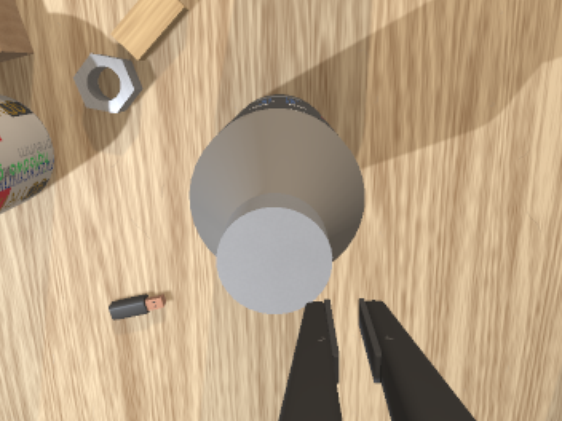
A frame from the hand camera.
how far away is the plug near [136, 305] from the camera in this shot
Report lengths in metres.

Approximately 0.310 m.

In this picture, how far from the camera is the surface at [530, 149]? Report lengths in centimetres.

Around 28.5 cm.

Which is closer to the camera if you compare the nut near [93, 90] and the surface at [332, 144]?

The surface at [332, 144] sits closer.

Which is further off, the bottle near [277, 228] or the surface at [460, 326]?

The surface at [460, 326], it's more distant.

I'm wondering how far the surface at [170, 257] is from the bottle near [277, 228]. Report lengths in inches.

Best guess: 8.5 in.

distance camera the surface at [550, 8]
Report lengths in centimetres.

It's 25.8 cm away.

